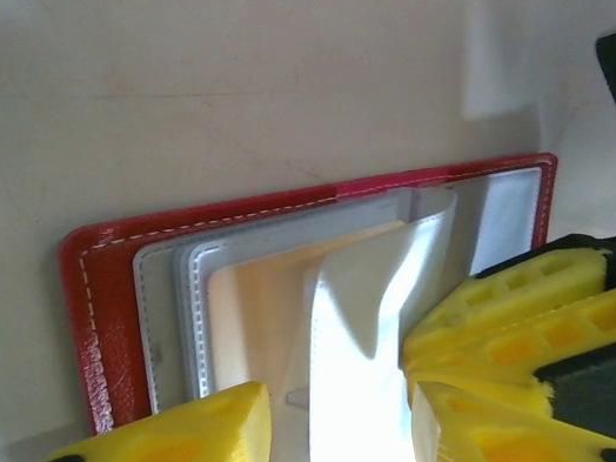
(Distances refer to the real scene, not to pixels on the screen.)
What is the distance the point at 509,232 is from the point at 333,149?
7.7 centimetres

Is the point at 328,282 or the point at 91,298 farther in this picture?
the point at 328,282

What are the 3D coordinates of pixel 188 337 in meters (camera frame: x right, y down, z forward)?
(-0.023, 0.021, 0.090)

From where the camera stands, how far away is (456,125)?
0.435ft

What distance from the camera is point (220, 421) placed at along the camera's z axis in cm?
7.5

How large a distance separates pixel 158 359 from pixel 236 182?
0.038 meters

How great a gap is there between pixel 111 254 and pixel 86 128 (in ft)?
0.071

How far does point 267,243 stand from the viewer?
95mm

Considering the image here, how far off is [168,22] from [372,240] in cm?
6.5

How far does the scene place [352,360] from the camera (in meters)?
0.125

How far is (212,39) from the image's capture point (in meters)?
0.086

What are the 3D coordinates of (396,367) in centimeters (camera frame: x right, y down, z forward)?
(2.7, 4.1, 13.7)

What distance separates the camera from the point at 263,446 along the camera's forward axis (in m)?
0.089

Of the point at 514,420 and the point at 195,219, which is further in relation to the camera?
the point at 195,219

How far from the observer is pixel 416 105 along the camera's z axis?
0.121 meters

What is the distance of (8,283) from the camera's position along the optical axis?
78 millimetres

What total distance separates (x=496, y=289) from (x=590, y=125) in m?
0.092

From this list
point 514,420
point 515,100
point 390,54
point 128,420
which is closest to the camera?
point 514,420

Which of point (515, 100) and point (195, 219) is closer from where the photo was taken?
point (195, 219)

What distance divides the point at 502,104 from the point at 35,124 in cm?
12.6

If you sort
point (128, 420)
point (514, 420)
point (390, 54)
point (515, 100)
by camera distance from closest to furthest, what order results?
point (514, 420)
point (128, 420)
point (390, 54)
point (515, 100)

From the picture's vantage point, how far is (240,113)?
0.094 m

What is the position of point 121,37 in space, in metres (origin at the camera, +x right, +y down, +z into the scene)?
(-0.031, -0.032, 0.078)
